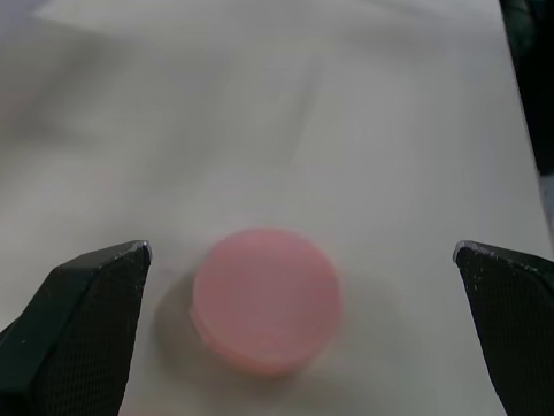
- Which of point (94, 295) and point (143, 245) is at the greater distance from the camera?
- point (143, 245)
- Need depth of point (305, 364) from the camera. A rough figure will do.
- 6 in
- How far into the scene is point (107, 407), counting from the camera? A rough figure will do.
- 3 in
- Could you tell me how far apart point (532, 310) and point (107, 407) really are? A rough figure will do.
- 3 in
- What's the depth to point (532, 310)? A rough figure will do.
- 3 in
